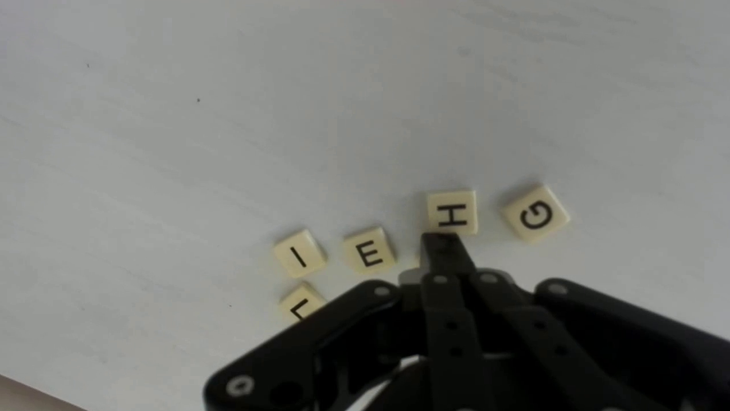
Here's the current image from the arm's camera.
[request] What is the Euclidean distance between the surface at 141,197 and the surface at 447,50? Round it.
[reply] 0.14 meters
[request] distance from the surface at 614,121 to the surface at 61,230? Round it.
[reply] 0.24 meters
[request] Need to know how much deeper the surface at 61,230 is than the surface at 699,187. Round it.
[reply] 0.05 meters
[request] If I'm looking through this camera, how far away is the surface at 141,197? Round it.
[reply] 0.19 meters
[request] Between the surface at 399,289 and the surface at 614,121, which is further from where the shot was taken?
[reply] The surface at 614,121
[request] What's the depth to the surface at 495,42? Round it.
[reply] 0.14 meters
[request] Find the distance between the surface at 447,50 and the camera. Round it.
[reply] 0.15 meters
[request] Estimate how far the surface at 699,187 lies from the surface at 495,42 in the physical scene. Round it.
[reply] 0.09 meters
